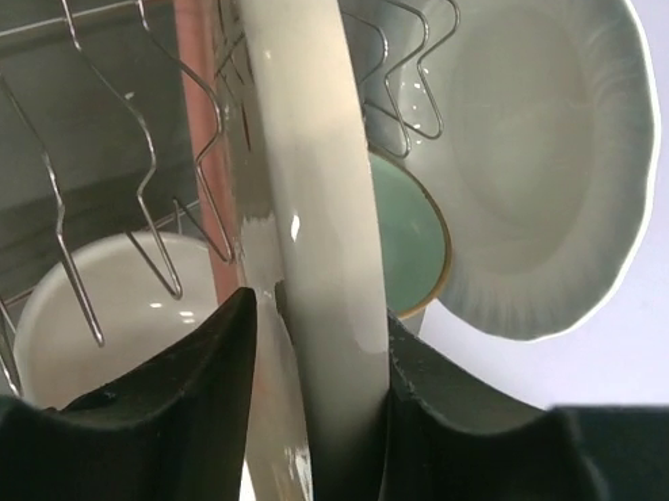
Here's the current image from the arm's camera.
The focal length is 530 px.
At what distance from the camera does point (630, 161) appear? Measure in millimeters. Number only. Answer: 183
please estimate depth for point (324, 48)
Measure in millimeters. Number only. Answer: 78
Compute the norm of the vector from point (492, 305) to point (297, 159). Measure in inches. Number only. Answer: 8.7
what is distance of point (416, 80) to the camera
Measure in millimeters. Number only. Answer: 305
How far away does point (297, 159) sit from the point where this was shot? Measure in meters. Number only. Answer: 0.077
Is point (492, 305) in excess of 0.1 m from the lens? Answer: yes
